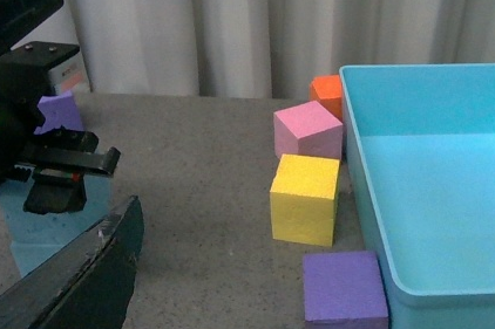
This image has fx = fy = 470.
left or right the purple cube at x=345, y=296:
Right
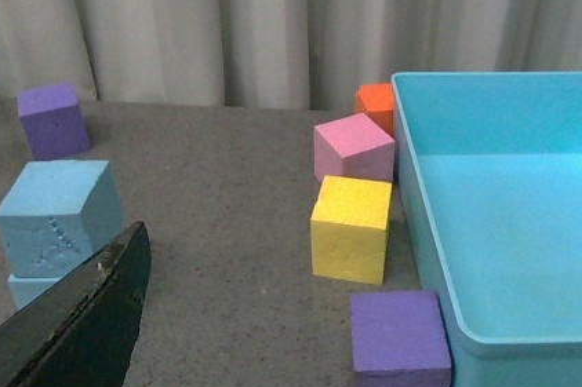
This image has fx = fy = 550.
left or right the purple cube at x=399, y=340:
Right
